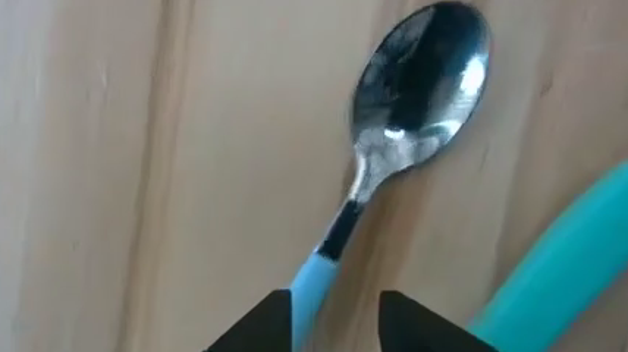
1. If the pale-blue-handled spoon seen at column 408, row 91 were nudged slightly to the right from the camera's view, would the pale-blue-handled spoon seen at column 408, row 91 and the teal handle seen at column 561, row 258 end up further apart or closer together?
closer together
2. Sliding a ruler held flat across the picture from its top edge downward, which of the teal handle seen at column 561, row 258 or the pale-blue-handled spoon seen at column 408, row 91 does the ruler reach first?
the pale-blue-handled spoon
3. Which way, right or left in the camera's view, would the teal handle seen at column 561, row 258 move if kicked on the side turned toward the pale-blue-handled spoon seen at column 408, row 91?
right
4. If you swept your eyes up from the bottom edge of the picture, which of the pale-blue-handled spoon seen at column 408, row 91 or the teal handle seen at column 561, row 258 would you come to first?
the teal handle
